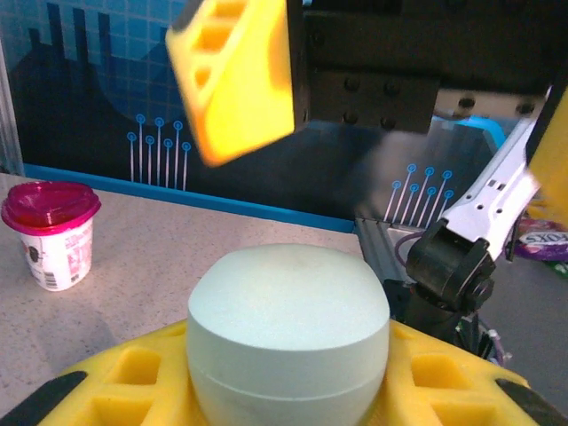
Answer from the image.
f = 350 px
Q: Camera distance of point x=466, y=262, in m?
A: Maybe 0.355 meters.
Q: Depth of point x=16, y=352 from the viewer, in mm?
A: It's about 333 millimeters away.
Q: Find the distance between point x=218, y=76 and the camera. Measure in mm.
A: Somewhere near 84 millimeters.
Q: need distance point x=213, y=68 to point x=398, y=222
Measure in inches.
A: Roughly 27.4 inches in a straight line.
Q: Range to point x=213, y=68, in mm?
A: Estimated at 86 millimeters.
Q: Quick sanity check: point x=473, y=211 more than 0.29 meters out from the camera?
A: Yes
